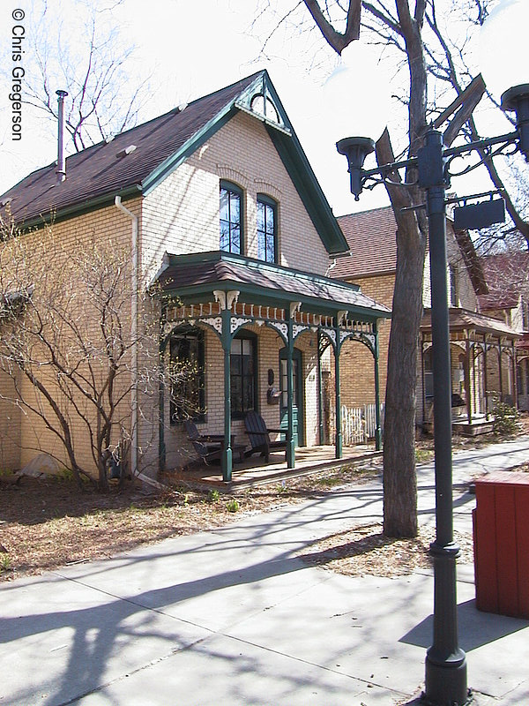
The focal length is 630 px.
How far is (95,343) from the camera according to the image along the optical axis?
11.4 meters

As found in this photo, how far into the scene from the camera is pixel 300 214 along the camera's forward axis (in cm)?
1573

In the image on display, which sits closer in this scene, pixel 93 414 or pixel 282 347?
pixel 93 414

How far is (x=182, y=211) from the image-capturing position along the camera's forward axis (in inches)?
478

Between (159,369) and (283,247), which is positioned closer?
(159,369)

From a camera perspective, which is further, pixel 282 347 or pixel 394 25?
pixel 282 347

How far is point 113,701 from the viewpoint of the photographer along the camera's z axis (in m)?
3.76

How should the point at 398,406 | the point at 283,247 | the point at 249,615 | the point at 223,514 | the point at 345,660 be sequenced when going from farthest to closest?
the point at 283,247 > the point at 223,514 > the point at 398,406 > the point at 249,615 > the point at 345,660

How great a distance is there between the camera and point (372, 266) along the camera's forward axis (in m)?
21.1

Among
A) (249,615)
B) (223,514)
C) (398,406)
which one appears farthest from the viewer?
(223,514)

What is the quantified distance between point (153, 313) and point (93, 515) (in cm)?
388

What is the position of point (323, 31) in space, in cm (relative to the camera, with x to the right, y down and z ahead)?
(74, -406, 790)

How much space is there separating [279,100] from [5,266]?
26.9 ft

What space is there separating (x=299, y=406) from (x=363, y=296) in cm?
313

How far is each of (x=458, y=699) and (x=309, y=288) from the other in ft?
32.2

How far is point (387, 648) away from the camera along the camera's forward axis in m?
4.48

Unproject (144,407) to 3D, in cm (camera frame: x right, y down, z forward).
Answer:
(-213, 96, 1106)

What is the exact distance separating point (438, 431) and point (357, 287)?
40.1 ft

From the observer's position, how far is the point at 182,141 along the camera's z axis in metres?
12.1

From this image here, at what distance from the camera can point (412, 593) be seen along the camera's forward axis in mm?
5629

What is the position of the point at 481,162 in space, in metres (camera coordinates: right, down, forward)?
(1.47, -1.29, 4.23)

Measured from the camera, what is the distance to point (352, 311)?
44.5 ft

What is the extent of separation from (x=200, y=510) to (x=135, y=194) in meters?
5.59
